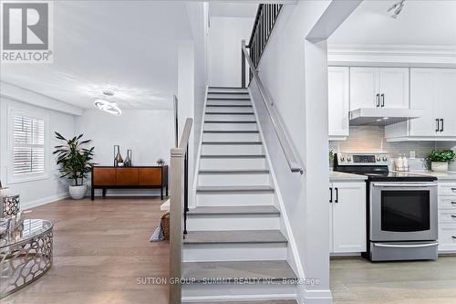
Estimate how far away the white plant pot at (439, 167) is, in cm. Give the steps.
Edge pixels: (430, 166), (448, 166)
Physical size ≈ 23.6 cm
Size in pixels = 448 - 430 = 18 px
Focal length ≈ 270 px
Depth = focal length * physical size / size in pixels = 270 * 23.6 / 18 = 354.0 cm
